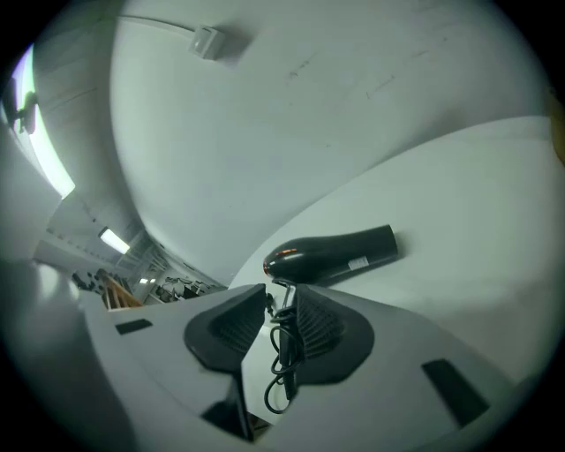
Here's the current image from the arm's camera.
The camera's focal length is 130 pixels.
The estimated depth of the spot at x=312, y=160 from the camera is 369mm.
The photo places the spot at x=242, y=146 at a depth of 397mm.
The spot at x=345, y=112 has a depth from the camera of 251mm.
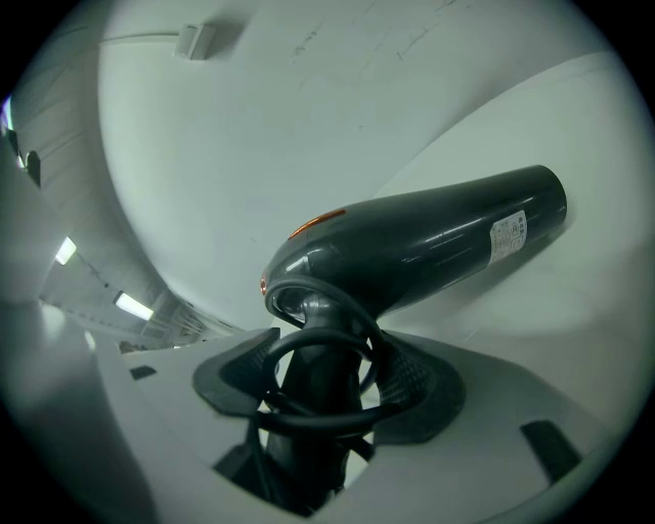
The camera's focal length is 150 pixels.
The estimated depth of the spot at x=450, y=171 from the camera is 178mm.
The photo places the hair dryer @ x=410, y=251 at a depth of 92mm.
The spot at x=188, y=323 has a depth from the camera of 3603mm.
